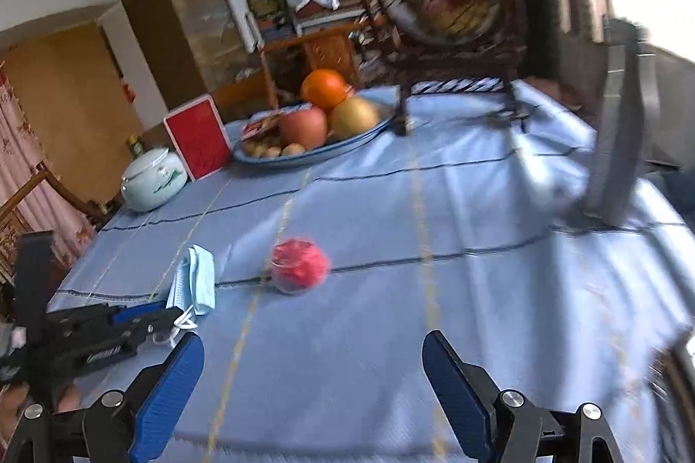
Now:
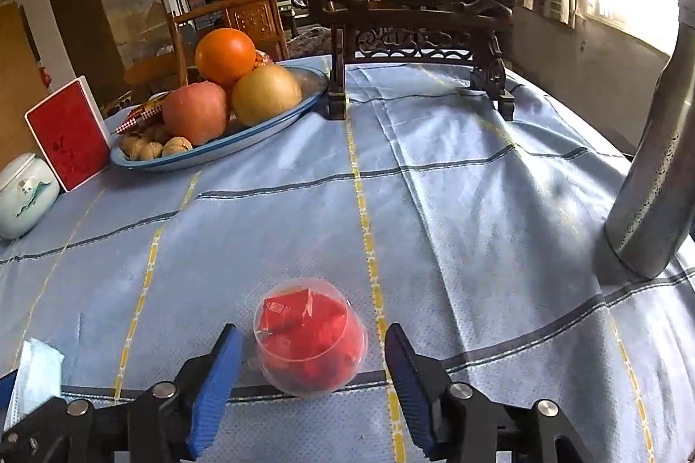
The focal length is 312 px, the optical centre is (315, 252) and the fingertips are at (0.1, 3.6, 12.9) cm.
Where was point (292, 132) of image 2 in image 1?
[374, 144]
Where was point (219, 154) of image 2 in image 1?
[325, 156]
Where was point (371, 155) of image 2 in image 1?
[424, 157]
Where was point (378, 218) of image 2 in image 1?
[425, 191]
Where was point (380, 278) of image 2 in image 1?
[424, 218]
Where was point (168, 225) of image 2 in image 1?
[294, 196]
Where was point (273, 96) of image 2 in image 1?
[359, 119]
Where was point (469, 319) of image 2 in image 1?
[472, 237]
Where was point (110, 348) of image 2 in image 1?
[256, 260]
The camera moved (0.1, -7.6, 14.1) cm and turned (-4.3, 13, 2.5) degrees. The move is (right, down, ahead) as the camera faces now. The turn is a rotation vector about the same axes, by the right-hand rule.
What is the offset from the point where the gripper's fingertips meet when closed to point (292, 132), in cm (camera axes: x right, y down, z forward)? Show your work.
Same point in image 1: (374, 144)
Lens distortion: too large to triangulate
Depth by eye ≈ 30.5 cm
Right of the camera ≈ -2.3 cm
Down from the camera ≈ -12.3 cm
From the fingertips = (right, down, depth) - fingertips = (-2.3, -12.3, 30.5) - (0.1, 3.6, 12.9) = (-2.4, -15.9, 17.6) cm
Between the fingers? no
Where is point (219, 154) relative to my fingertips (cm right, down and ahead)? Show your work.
Same point in image 1: (325, 156)
Lens distortion: too large to triangulate
Depth by eye ≈ 29.0 cm
Right of the camera ≈ -9.5 cm
Down from the camera ≈ -9.8 cm
From the fingertips = (right, down, depth) - fingertips = (-9.5, -9.8, 29.0) - (0.1, 3.6, 12.9) = (-9.6, -13.4, 16.1) cm
Between the fingers? no
